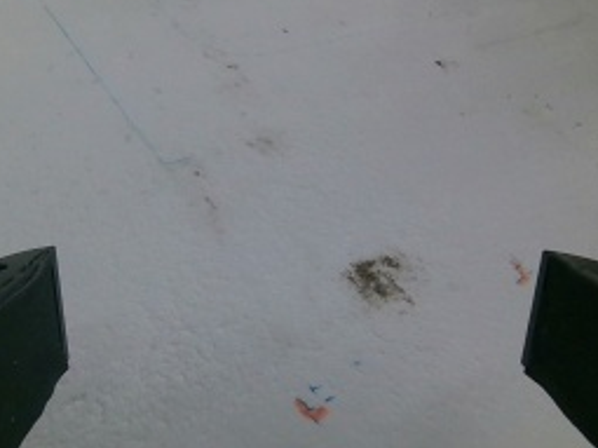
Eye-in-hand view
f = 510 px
| distance from camera to the spot at (87, 348) (inches) | 5.3 |
| camera-to-spot at (118, 252) distance (inches) | 6.3 |
| which nearer the spot at (148, 261) or the spot at (223, 52) | spot at (148, 261) |
| the spot at (451, 181) distance from viewpoint (inches) | 8.7 |
| more distant: the spot at (538, 3) or the spot at (378, 41) | spot at (538, 3) |
| Euclidean the spot at (378, 41)–the spot at (223, 52) (inches) | 3.6 |
